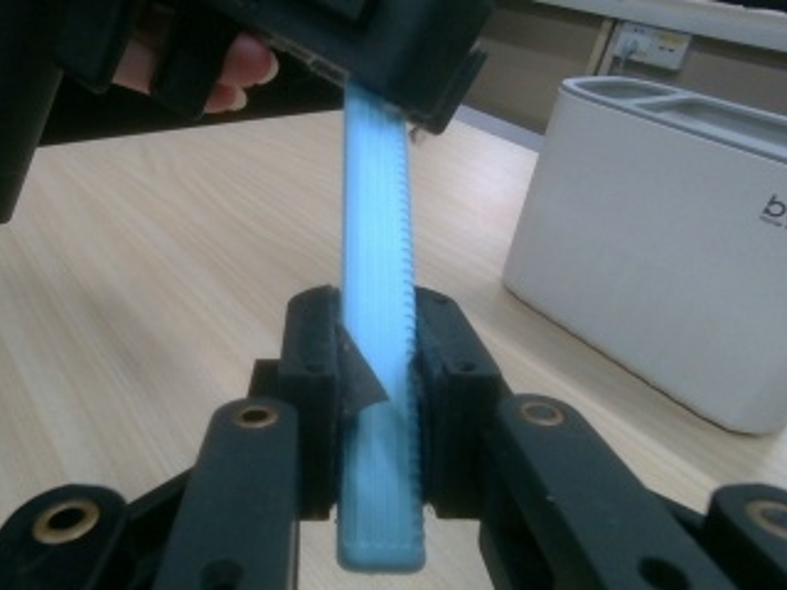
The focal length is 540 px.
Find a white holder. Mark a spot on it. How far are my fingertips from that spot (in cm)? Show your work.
Where the fingertips would meet: at (361, 326), depth: about 11.2 cm
White holder: at (684, 247), depth: about 21.7 cm
Ahead = object depth - fingertip depth = 21.7 - 11.2 = 10.5 cm
Right of the fingertips: about 14.1 cm
Down from the fingertips: about -2.6 cm
Distance = sqrt(ahead^2 + right^2 + down^2) = sqrt(10.5^2 + 14.1^2 + (-2.6)^2) = 17.8 cm
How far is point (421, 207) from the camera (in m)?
0.384
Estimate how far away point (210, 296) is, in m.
0.273
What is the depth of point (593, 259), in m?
0.251
